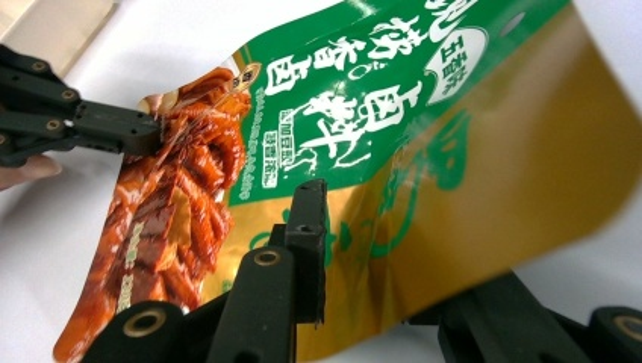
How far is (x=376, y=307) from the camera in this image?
0.10m

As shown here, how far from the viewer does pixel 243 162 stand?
14.9 cm

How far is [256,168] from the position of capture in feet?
0.48

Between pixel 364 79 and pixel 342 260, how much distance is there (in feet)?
0.26

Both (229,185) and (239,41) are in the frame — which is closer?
(229,185)

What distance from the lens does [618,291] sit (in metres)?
0.08

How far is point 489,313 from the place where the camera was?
5.5 centimetres

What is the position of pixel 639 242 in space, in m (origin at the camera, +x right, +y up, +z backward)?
(0.083, -0.016, -0.085)

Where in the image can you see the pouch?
(456,152)

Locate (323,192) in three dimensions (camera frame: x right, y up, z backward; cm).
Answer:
(0.1, -0.3, -9.3)

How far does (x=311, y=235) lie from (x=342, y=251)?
1.63 inches

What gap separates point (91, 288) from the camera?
0.17 metres

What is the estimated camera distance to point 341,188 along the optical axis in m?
0.13

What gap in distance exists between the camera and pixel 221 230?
0.14m

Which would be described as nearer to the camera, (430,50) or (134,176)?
(430,50)

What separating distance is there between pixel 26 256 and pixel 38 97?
11.4 cm

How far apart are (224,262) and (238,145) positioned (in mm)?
54

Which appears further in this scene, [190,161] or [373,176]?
[190,161]
